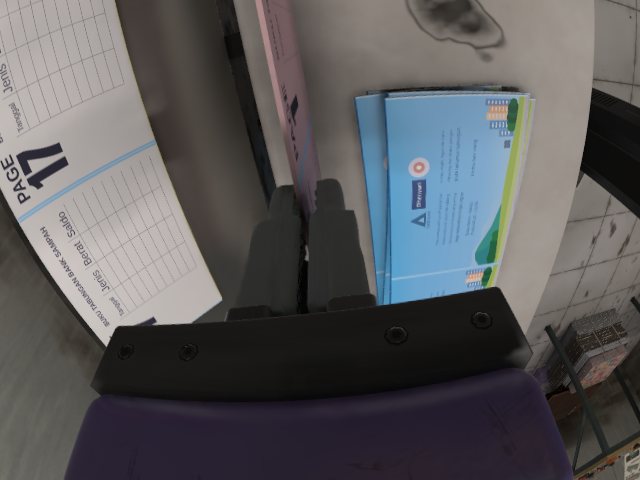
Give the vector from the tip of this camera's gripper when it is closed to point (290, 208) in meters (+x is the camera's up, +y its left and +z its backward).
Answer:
(-0.003, 0.007, 0.026)

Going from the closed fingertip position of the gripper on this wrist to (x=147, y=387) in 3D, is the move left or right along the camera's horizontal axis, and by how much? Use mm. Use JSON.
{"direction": "left", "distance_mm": 31}

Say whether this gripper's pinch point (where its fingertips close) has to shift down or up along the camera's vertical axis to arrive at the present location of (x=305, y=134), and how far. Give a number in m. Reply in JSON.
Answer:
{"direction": "up", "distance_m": 0.043}

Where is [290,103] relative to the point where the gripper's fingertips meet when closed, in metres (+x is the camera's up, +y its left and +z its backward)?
(0.043, 0.008, 0.021)

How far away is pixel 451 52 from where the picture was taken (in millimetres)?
194

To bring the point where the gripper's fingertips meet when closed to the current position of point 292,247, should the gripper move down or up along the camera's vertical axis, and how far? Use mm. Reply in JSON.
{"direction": "down", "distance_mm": 17}

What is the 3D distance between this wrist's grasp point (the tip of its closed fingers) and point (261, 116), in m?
0.109

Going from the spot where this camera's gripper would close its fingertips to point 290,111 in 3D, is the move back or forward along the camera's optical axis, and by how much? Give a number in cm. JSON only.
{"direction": "back", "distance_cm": 2.3}

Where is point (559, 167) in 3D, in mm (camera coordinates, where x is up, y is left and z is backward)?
(67, -221, -243)

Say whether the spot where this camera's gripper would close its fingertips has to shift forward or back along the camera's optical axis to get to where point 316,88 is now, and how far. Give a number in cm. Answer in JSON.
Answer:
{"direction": "forward", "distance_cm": 5.8}

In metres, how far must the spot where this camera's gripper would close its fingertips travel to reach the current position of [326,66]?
0.114

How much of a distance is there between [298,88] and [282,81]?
0.054m

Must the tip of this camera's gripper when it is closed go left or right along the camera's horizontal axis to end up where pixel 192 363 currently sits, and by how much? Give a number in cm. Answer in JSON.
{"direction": "left", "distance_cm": 2.2}

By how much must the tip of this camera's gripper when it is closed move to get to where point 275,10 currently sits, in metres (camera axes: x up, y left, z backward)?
(0.082, 0.015, 0.038)

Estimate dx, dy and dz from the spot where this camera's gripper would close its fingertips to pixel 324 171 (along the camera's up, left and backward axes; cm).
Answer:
(3.8, -0.8, -9.6)

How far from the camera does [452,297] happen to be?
0.065 metres

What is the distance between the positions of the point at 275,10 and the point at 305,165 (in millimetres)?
76

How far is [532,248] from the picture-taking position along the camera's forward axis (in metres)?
0.298

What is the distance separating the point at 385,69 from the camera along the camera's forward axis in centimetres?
20.3

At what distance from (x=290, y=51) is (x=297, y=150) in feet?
0.194
